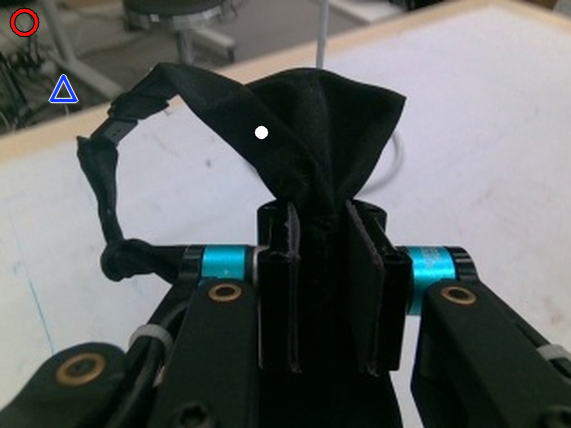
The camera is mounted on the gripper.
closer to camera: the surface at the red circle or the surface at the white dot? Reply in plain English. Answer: Between the surface at the red circle and the surface at the white dot, the one closer to the camera is the surface at the white dot.
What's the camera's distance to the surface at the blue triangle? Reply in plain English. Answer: The camera sees the surface at the blue triangle at a depth of 60.3 inches.
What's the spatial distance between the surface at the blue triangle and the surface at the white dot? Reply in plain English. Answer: Taking depth into account, the surface at the blue triangle and the surface at the white dot are 69.4 inches apart.
